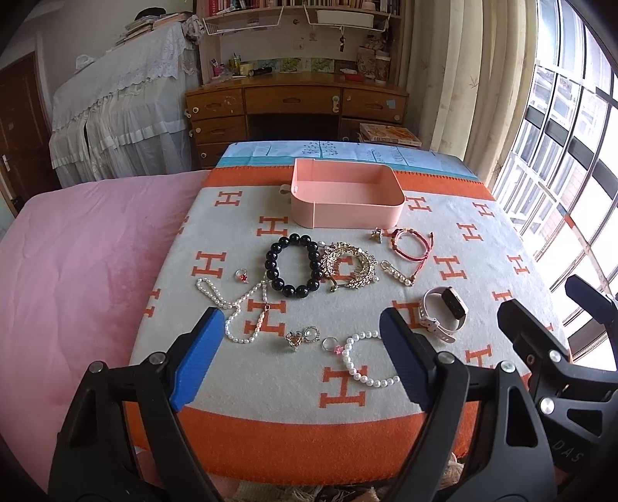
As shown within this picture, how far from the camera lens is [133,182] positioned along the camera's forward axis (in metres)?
0.73

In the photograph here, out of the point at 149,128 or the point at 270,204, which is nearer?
the point at 270,204

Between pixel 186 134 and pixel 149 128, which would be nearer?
pixel 149 128

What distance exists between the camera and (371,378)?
0.694ft

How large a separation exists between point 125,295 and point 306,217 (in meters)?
0.43

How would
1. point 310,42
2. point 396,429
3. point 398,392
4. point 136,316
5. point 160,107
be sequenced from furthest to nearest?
point 310,42, point 160,107, point 136,316, point 398,392, point 396,429

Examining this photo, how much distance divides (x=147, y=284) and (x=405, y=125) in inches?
52.14

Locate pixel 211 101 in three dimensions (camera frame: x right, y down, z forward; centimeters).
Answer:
(-49.7, -76.0, 104.8)

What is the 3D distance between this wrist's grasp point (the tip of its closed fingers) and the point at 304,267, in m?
0.18

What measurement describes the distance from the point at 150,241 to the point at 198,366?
57.0 cm

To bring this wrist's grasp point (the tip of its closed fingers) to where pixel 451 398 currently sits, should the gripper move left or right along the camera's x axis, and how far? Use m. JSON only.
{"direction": "right", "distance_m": 0.045}

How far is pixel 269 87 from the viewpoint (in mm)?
1005

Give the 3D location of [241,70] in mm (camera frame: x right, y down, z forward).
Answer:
(-404, -1120, 1214)

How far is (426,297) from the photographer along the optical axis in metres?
0.28

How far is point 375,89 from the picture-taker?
968 millimetres

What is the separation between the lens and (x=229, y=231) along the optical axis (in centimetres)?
35.9

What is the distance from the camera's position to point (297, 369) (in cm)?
22.2

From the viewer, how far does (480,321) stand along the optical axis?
242 millimetres

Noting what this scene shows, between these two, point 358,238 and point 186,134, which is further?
point 186,134

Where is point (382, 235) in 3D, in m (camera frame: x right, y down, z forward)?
(0.123, -0.010, 0.351)

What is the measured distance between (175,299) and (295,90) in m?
1.12

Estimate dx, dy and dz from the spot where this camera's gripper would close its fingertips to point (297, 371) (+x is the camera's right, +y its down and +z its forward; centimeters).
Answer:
(-0.5, 9.9, 9.0)

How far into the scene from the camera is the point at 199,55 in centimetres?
105.3

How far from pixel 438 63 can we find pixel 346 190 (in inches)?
33.84

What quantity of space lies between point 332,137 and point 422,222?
106.4 centimetres

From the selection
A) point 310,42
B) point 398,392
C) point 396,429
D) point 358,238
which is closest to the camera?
point 396,429

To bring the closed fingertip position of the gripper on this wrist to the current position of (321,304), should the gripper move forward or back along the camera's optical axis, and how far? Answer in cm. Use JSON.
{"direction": "forward", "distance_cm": 14.4}
